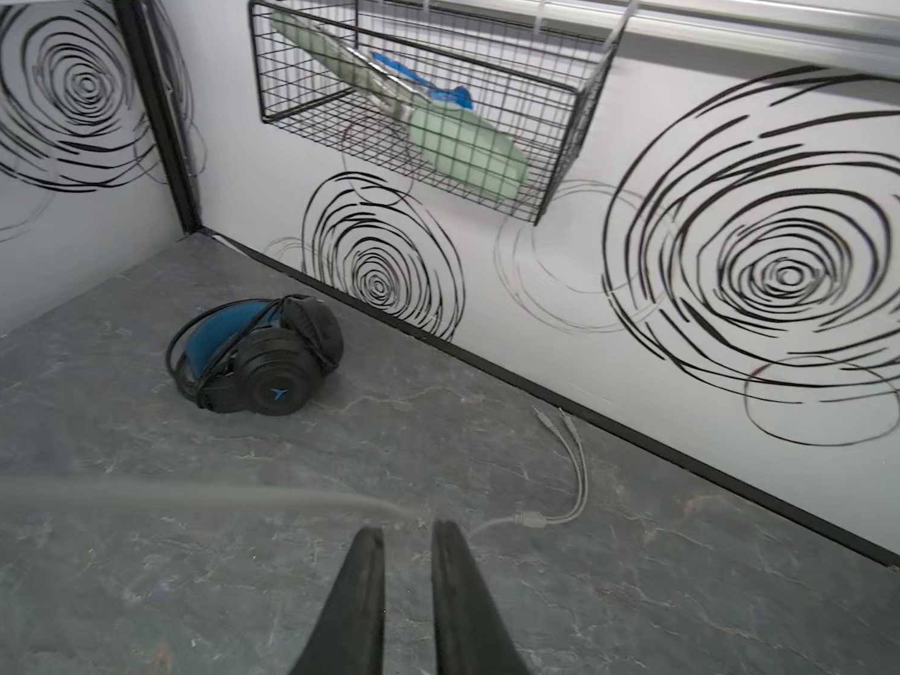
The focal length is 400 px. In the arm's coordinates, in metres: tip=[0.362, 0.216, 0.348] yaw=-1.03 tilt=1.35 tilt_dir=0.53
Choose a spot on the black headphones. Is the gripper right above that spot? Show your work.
Black headphones: pixel (255, 361)
Spot straight below the gripper: below the picture
Gap right in the picture ≈ -0.145 m
Gap up in the picture ≈ 0.275 m
Picture right, in the arm's axes = (cos(yaw), sin(yaw)) = (cos(-1.03), sin(-1.03)) = (0.515, -0.857)
Picture up, in the arm's axes = (-sin(yaw), cos(yaw)) = (0.857, 0.515)
Move = gap right × picture right + gap up × picture up = -0.145 × (0.515, -0.857) + 0.275 × (0.857, 0.515) = (0.161, 0.266) m
New position = tip + move = (0.362, 0.216) + (0.161, 0.266) = (0.523, 0.482) m
Length of the move = √(0.161² + 0.266²) = 0.311 m
Lined up (within 0.02 m)? 0.311 ≥ 0.02, so no
